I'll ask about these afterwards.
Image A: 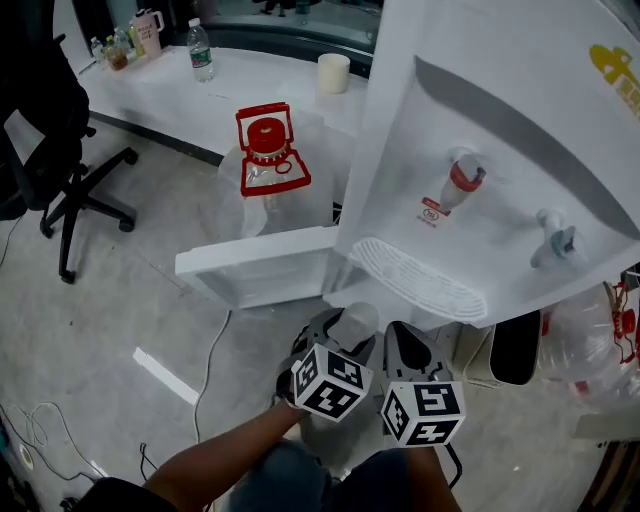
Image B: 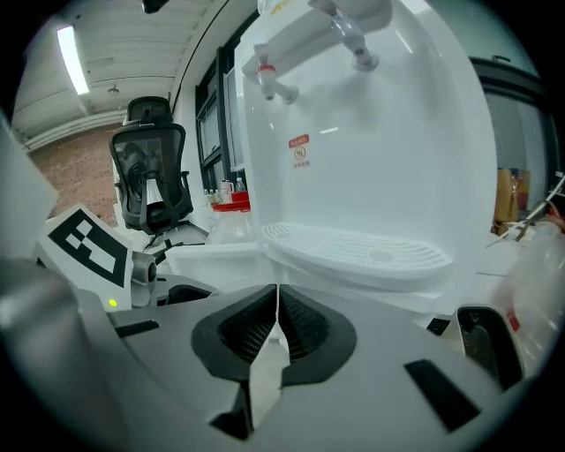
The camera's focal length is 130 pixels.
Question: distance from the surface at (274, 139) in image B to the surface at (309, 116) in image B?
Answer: 2.4 inches

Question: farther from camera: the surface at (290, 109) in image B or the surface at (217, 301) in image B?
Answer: The surface at (290, 109) in image B

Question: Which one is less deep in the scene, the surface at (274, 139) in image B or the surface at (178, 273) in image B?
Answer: The surface at (274, 139) in image B

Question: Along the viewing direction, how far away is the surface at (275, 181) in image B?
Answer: 8.2 inches

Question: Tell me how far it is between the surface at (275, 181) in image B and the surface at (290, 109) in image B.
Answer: 4.3 inches

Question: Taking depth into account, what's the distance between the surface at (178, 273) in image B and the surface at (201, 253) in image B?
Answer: 5.1 inches

